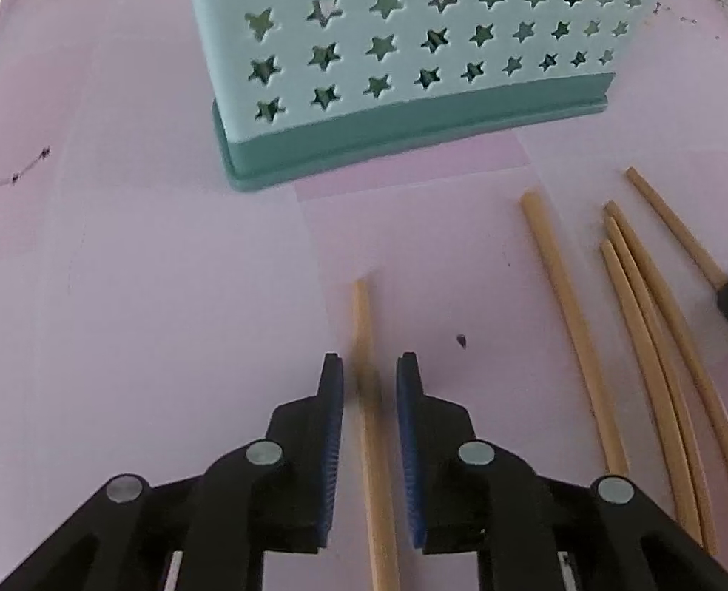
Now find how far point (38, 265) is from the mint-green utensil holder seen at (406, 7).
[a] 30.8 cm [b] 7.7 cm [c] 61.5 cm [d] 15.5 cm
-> [d]
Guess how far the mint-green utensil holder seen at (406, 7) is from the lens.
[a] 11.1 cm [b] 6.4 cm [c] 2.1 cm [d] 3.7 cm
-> [a]
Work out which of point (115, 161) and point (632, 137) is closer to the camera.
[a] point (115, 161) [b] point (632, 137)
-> [a]
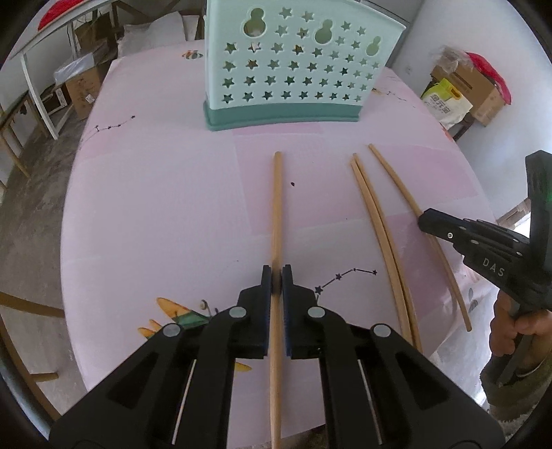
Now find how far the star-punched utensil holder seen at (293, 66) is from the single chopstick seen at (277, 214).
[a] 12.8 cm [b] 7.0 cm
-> [a]
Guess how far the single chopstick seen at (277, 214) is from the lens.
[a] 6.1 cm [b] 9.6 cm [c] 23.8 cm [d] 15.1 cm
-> [d]
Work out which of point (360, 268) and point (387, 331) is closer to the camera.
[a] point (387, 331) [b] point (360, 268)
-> [a]
